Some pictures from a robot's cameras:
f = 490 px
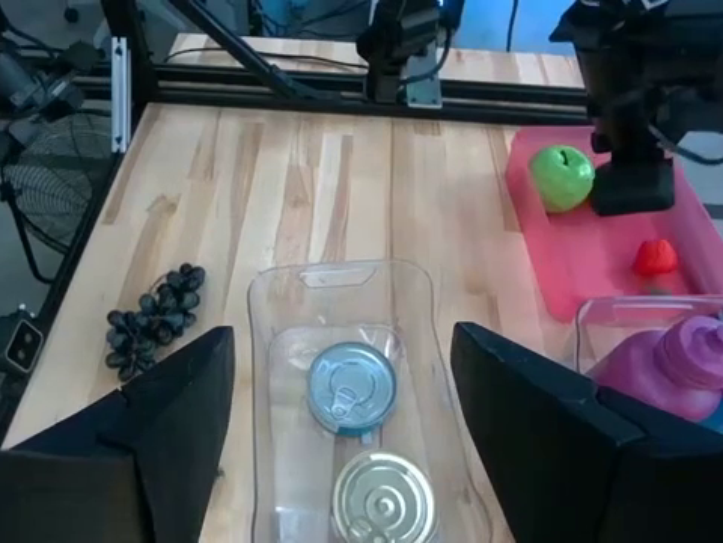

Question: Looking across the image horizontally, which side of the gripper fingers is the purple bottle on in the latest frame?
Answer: Right.

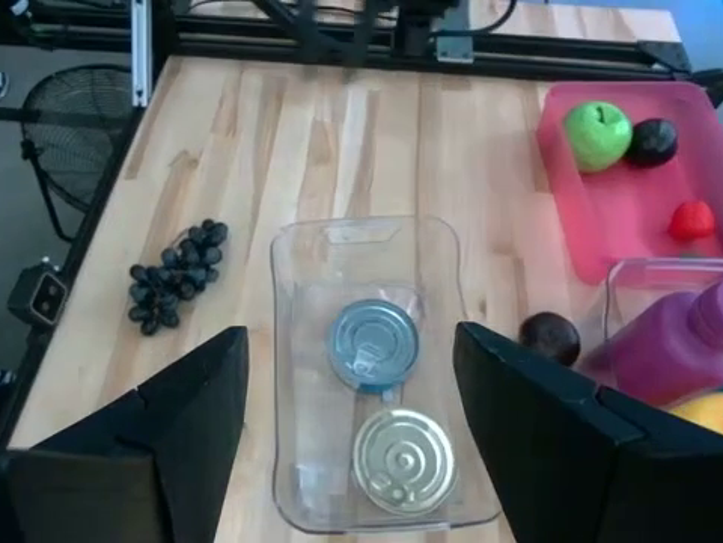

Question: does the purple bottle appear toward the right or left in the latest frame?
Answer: Right.

